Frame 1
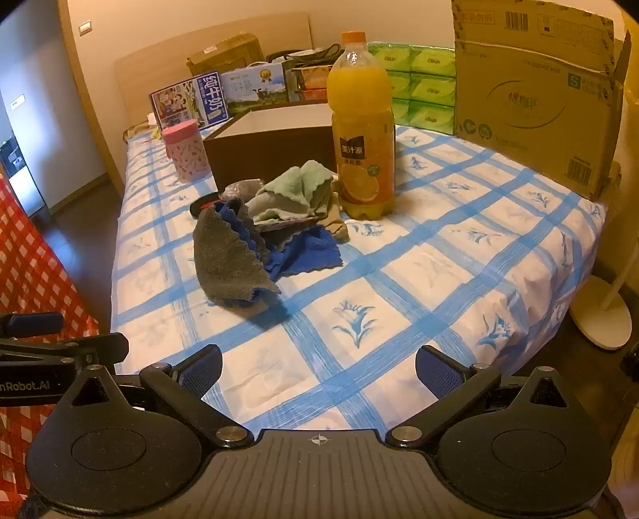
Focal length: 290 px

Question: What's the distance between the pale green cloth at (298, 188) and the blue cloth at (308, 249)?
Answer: 0.086 metres

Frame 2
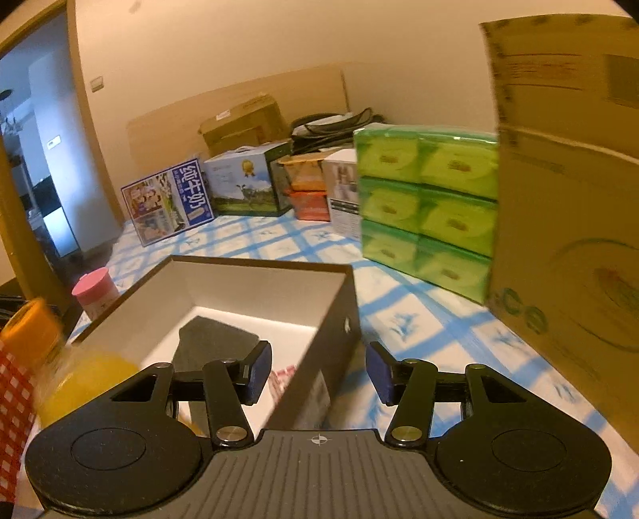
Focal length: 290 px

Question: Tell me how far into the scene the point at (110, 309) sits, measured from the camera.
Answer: 0.379 metres

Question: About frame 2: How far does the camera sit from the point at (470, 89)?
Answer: 0.789 metres

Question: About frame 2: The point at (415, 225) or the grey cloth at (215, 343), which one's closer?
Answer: The grey cloth at (215, 343)

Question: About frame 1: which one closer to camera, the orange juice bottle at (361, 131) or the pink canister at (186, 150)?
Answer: The orange juice bottle

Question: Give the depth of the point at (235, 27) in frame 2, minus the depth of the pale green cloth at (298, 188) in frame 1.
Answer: 0.831 metres

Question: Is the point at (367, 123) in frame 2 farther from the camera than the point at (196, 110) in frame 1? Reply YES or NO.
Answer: YES

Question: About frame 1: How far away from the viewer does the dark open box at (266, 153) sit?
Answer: 0.476 metres

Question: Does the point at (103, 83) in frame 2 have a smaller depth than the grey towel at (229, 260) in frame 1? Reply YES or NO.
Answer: NO

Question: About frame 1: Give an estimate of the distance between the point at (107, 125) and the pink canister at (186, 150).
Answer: 1.433 metres

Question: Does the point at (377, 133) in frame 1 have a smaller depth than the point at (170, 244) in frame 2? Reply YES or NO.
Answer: YES

